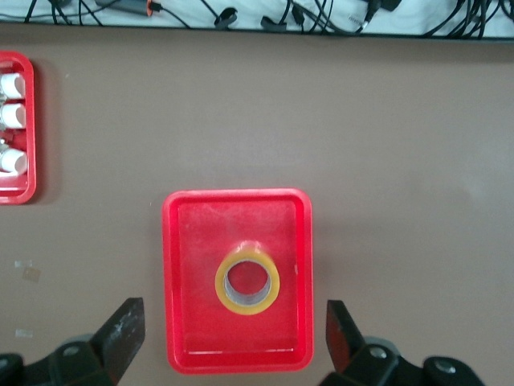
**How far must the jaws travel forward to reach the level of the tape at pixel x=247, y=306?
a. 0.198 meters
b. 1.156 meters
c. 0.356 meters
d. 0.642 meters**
c

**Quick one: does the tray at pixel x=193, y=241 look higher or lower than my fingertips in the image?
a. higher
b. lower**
a

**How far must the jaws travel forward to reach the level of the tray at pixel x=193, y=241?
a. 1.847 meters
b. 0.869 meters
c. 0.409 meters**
c

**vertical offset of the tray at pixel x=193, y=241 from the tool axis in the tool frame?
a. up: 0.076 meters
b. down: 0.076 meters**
b

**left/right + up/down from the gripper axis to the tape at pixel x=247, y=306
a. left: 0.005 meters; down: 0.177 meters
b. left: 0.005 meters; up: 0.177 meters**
a

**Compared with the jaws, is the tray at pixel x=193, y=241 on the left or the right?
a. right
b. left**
b

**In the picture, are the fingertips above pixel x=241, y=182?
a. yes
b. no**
b

